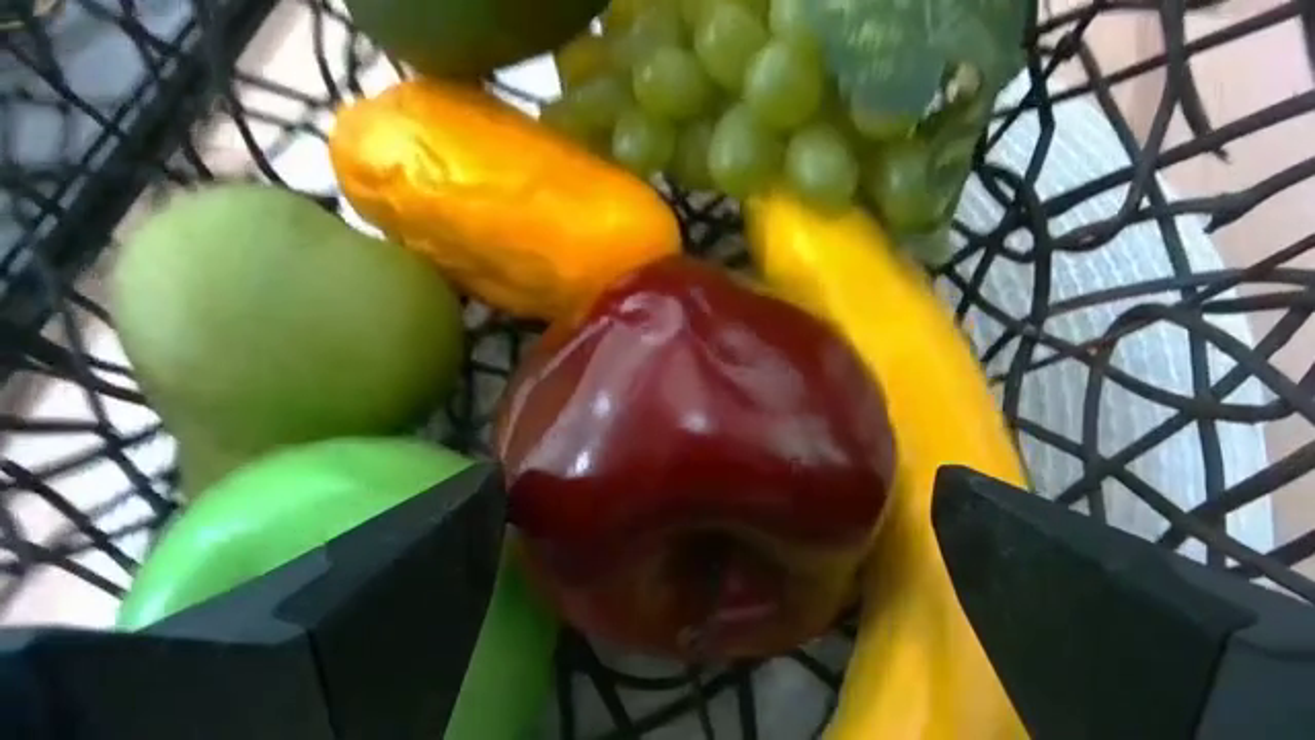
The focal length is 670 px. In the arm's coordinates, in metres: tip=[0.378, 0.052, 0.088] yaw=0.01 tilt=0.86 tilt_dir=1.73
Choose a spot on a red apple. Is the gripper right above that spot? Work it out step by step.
Red apple: pixel (689, 463)
Where the gripper would land: (724, 492)
Error right in the image ~ -0.004 m
Error up in the image ~ 0.000 m
Image right, in the arm's axes = (cos(yaw), sin(yaw)) = (cos(0.01), sin(0.01)) = (1.000, 0.010)
Image up, in the arm's axes = (-sin(yaw), cos(yaw)) = (-0.010, 1.000)
Move = error right * image right + error up * image up = -0.004 * (1.000, 0.010) + 0.000 * (-0.010, 1.000) = (-0.004, 0.000) m
Target = tip + move = (0.378, 0.052) + (-0.004, 0.000) = (0.374, 0.052) m
Distance to move = sqrt((-0.004)**2 + 0.000**2) = 0.004 m
Lined up (within 0.02 m)? 0.004 < 0.02, so yes
